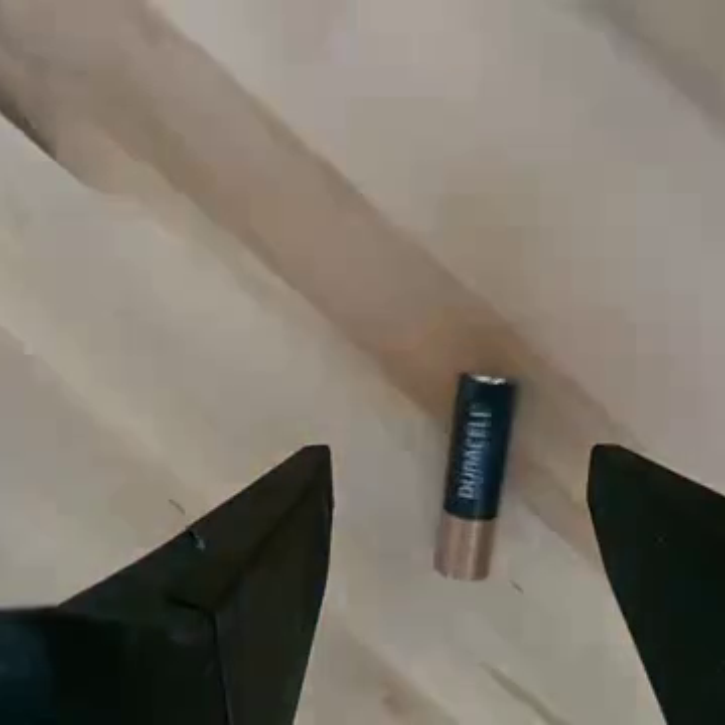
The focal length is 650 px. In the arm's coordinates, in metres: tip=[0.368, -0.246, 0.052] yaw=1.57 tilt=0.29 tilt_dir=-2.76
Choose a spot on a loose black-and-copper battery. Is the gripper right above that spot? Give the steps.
Loose black-and-copper battery: at (472, 478)
Going straight down, the gripper lands at: (473, 423)
Offset right in the image ≈ 0.000 m
Offset up in the image ≈ -0.014 m
Image right, in the arm's axes = (cos(yaw), sin(yaw)) = (cos(1.57), sin(1.57)) = (0.001, 1.000)
Image up, in the arm's axes = (-sin(yaw), cos(yaw)) = (-1.000, 0.001)
Move = offset right × image right + offset up × image up = 0.000 × (0.001, 1.000) + (-0.014) × (-1.000, 0.001) = (0.014, 0.000) m
New position = tip + move = (0.368, -0.246) + (0.014, 0.000) = (0.382, -0.246) m
Length of the move = √(0.014² + 0.000²) = 0.014 m
Lined up (within 0.02 m)? 0.014 < 0.02, so yes
